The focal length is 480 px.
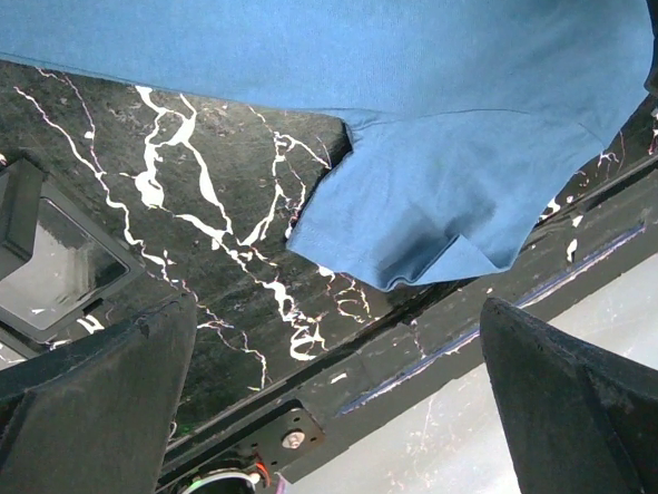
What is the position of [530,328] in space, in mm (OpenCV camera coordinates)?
(47, 19, 111)

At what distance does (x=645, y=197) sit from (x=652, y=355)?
1.140 ft

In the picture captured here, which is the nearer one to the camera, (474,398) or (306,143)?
(306,143)

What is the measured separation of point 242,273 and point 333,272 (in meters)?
0.06

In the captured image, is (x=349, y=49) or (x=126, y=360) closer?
(x=126, y=360)

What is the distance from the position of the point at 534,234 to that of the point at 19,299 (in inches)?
14.37

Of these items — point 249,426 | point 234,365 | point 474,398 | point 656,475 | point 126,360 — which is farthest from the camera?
point 474,398

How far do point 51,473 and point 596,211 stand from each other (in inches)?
17.54

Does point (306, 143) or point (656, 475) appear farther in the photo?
point (306, 143)

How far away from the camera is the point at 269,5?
0.21m

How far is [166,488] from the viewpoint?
0.38m

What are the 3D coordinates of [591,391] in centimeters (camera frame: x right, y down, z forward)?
(4.6, 2.5, 8.2)

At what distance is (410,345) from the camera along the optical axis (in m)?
0.41

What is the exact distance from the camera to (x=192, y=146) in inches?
9.48

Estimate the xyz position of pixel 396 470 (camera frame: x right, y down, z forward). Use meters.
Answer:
(0.077, 0.251, 0.538)

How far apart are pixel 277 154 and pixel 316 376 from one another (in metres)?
0.20

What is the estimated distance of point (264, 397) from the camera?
0.38 m

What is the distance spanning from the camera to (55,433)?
3.11 inches

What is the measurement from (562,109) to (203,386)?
313 millimetres

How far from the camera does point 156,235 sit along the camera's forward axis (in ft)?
0.85

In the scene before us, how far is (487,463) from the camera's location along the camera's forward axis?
2.094ft

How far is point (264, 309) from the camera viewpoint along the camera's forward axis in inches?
12.63

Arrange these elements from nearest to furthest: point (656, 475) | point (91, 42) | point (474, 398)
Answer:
point (656, 475)
point (91, 42)
point (474, 398)
